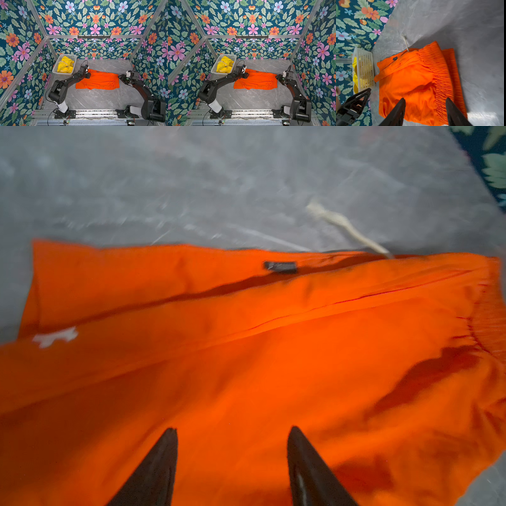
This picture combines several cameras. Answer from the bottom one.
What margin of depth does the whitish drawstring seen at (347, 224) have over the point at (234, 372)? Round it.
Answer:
approx. 0.11 m
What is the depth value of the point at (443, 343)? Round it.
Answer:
approx. 0.27 m
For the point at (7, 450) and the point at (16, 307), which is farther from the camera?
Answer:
the point at (16, 307)
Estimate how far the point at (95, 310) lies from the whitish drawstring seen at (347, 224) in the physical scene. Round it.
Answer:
approx. 0.31 m
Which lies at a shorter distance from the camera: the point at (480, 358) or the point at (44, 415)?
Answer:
the point at (44, 415)
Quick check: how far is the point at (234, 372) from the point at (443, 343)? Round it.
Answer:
approx. 0.26 m
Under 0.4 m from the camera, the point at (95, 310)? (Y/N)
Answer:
Y
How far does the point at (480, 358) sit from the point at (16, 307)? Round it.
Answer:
approx. 0.45 m
